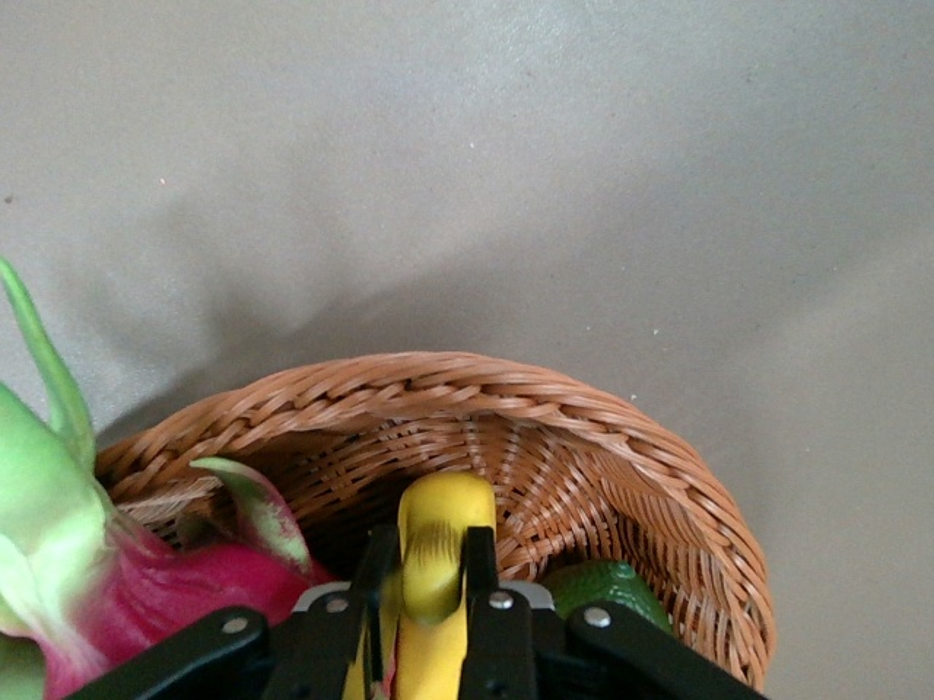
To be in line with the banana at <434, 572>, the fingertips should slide one millimetre to the right.
